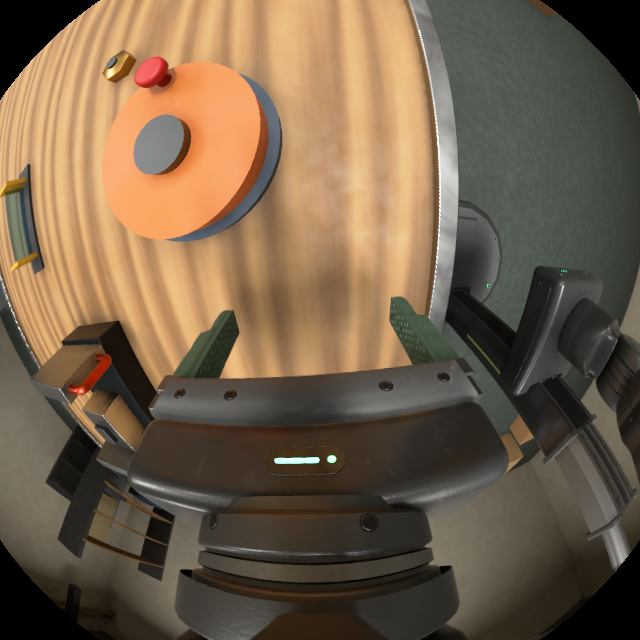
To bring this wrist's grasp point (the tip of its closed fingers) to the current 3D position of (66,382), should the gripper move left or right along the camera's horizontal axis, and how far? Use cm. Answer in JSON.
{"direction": "left", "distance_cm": 27.6}

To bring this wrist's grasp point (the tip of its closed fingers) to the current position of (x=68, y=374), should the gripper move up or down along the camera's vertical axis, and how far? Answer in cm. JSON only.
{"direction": "down", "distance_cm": 6.6}

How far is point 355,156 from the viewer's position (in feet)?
0.575

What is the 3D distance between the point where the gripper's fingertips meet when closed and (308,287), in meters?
0.081

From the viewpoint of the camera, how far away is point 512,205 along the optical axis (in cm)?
89.4

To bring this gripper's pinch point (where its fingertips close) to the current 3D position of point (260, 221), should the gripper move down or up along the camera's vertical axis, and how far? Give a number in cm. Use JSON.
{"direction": "up", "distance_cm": 9.0}

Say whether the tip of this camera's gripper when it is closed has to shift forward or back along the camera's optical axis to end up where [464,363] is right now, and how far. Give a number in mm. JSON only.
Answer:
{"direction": "back", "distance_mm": 75}

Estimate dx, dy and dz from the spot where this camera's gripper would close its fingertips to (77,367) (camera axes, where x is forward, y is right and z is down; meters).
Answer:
(0.000, -0.279, 0.059)

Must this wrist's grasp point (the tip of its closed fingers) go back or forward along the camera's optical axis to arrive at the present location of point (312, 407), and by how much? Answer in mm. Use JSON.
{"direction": "back", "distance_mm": 99}

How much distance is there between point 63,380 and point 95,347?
6.7cm

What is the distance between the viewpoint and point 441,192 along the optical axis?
0.589 feet

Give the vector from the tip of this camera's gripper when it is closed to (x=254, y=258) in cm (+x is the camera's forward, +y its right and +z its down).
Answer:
(5.7, -6.0, -5.8)

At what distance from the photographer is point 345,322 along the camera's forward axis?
0.853 feet

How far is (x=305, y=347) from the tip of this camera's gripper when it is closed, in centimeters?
11.8

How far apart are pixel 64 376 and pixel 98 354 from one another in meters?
0.058

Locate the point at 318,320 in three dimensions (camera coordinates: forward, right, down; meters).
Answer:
(0.258, -0.002, 0.001)

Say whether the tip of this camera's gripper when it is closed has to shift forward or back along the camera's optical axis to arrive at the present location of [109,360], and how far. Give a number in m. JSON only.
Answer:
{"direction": "forward", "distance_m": 0.032}

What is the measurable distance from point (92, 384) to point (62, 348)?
15.9 centimetres

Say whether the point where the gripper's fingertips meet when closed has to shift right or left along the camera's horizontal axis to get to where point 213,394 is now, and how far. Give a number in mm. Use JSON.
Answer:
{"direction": "left", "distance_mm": 31}

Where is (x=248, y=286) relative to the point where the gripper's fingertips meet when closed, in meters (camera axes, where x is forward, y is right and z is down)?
(0.072, -0.069, -0.032)
